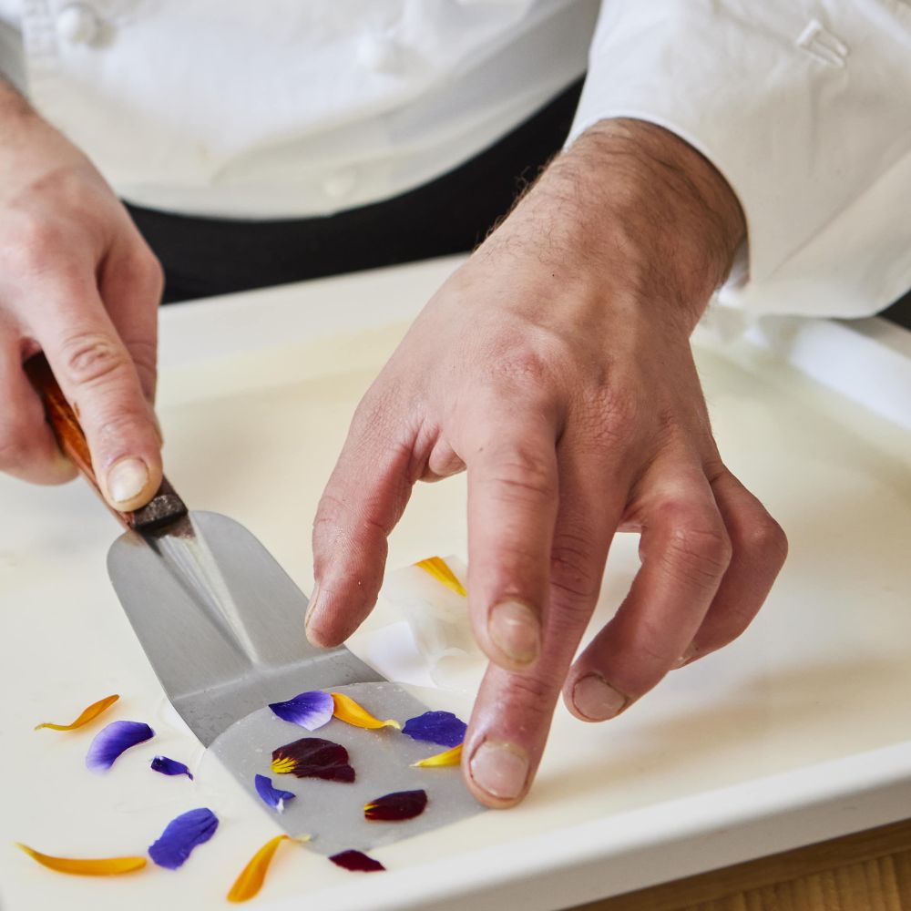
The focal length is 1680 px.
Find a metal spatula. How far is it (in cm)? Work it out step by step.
Location: (251, 658)
Opposite edges: (25, 366), (408, 836)
Size in pixels = √((408 - 25)² + (836 - 366)²) = 606 px
True size ≈ 15.5 cm
Distance = focal length · true size / size in pixels = 1680 · 15.5 / 606 = 43.0 cm
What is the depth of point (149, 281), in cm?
55.6
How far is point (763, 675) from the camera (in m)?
0.41
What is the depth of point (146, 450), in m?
0.48
